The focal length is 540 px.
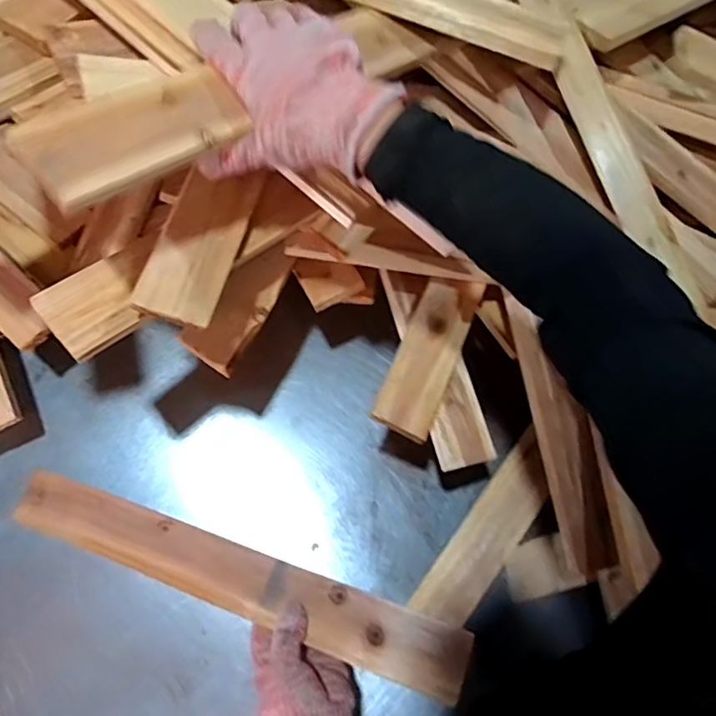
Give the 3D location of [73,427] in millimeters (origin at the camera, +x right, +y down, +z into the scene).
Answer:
(-338, 83, 637)

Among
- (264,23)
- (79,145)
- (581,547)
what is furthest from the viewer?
(581,547)

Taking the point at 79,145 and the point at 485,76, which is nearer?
the point at 79,145

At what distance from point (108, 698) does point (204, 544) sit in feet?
0.599

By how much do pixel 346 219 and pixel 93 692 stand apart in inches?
20.71

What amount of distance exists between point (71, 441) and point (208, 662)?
0.292m

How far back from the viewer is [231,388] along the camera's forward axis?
0.670 m

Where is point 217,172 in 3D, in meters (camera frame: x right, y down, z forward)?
(-0.107, -0.141, 0.407)

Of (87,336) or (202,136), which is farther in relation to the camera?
(87,336)

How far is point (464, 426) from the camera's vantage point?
54.8 cm

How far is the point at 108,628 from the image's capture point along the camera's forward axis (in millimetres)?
559

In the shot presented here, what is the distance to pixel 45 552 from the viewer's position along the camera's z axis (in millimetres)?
583

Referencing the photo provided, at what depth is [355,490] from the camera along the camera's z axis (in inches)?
24.84

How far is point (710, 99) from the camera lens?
623 millimetres

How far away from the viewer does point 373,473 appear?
2.090 ft

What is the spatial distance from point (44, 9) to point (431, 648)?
2.058 ft

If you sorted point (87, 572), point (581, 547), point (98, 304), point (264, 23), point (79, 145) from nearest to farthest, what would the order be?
point (79, 145) < point (264, 23) < point (98, 304) < point (581, 547) < point (87, 572)

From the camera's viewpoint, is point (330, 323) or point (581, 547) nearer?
point (581, 547)

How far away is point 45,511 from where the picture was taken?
0.569 metres

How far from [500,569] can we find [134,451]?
438 mm

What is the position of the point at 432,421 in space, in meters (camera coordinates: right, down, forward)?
(0.074, 0.064, 0.535)

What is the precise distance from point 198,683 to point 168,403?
30.6 cm

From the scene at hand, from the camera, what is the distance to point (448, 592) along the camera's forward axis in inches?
22.35
